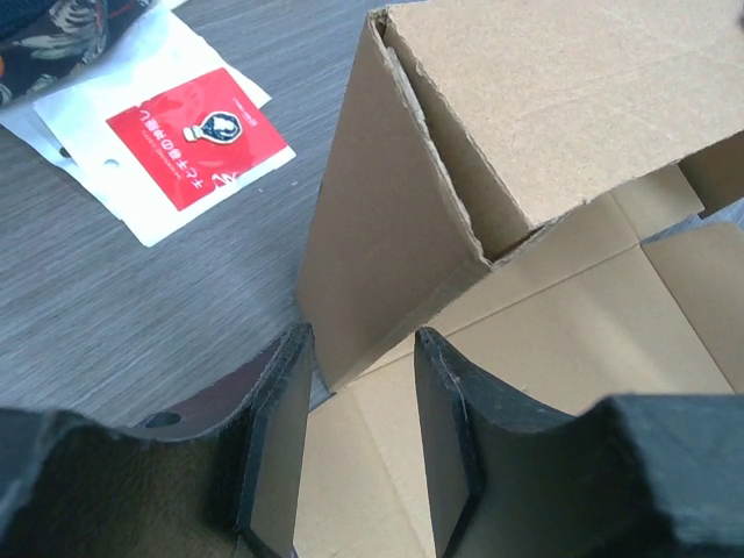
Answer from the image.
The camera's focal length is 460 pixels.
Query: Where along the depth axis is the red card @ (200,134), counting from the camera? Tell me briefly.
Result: The red card @ (200,134) is at a depth of 26.7 centimetres.
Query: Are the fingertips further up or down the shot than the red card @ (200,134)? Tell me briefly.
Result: In the shot, the fingertips appear further down.
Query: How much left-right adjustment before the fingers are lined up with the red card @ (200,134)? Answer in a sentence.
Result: The lateral shift required before the jaws line up with the red card @ (200,134) is 9.7 centimetres left.
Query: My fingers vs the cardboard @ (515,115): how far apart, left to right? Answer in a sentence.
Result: The arm's lateral step to align the jaws with the cardboard @ (515,115) is 3.3 centimetres right.
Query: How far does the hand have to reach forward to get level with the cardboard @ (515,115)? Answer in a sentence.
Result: For the fingertips to be even with the cardboard @ (515,115), the arm must advance 0.6 centimetres.
